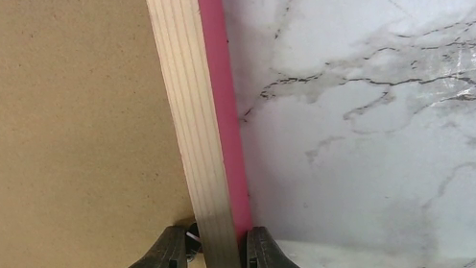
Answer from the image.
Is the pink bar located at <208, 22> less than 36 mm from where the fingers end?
no
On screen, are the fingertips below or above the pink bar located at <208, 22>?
below
